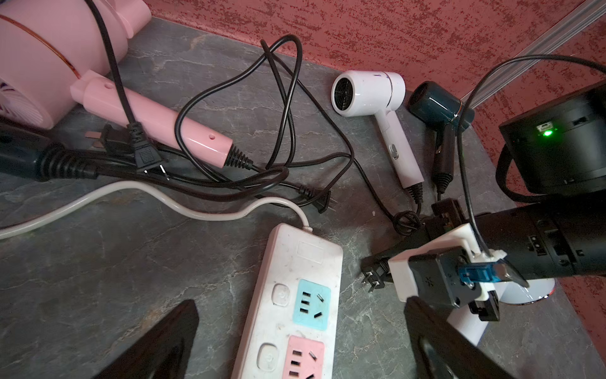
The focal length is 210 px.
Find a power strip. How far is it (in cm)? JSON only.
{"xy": [287, 344], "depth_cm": 17.4}
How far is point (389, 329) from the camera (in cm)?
24.7
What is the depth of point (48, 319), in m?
0.15
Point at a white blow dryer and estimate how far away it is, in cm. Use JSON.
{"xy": [367, 92], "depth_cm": 32.8}
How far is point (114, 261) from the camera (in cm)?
17.3
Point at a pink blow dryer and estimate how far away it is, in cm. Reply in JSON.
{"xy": [53, 58], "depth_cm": 16.5}
